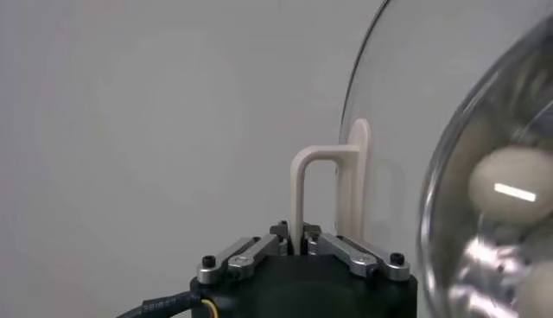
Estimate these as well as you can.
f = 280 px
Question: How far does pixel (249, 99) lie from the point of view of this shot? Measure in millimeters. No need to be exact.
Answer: 533 mm.

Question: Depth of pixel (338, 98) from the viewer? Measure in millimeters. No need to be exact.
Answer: 534 mm.

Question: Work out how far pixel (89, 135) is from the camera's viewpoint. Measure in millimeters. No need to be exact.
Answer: 542 mm.

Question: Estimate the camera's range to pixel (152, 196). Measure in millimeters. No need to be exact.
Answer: 574 mm.

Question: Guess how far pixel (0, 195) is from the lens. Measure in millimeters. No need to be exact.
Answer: 562 mm.

